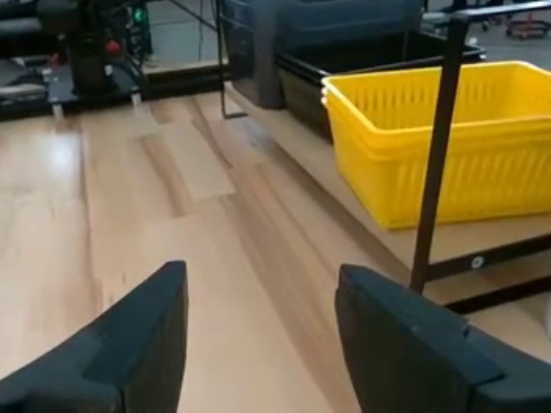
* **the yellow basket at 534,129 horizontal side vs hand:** right
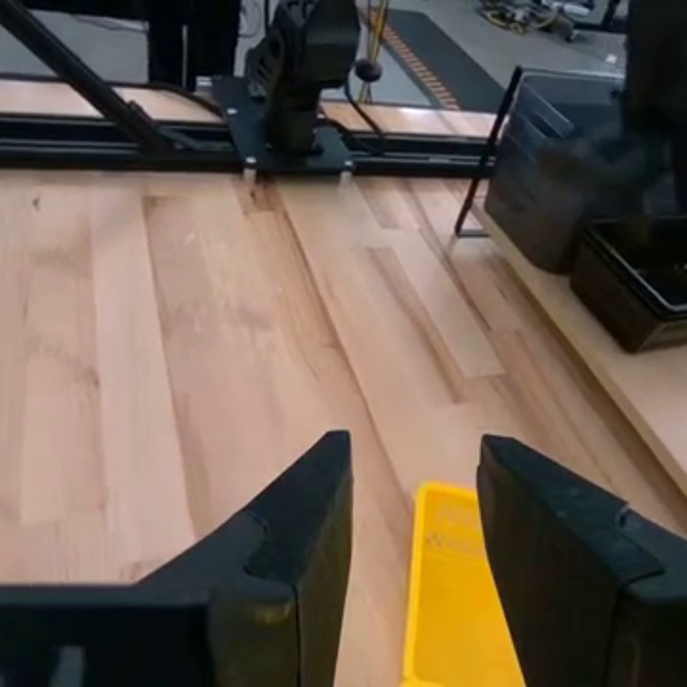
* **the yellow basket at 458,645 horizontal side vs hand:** right
